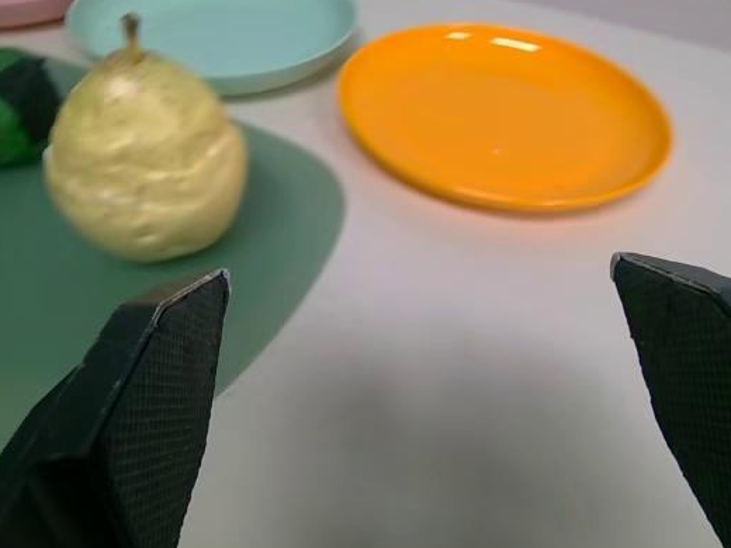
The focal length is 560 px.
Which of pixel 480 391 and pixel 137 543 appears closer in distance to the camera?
pixel 137 543

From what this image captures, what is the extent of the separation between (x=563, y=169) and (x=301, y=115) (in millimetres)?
149

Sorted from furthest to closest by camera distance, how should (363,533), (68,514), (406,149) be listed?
(406,149) → (363,533) → (68,514)

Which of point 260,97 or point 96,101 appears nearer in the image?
point 96,101

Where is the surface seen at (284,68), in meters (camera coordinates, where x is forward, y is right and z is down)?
(0.324, -0.048, -0.122)

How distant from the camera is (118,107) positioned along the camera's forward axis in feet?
0.603

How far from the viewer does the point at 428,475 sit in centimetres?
17.7

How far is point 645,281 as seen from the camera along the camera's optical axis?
89 mm

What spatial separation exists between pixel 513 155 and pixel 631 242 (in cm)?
7.9

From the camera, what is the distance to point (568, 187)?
282mm

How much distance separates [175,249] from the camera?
0.708ft

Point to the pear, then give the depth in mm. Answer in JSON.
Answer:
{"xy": [144, 165], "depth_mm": 189}

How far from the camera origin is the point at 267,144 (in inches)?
11.62

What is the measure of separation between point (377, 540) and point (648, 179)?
8.39 inches

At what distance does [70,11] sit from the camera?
35.7 cm

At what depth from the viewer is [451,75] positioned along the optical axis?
1.179 feet

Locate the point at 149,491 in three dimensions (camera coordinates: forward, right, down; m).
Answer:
(0.067, -0.026, 0.026)

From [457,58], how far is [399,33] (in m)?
0.043
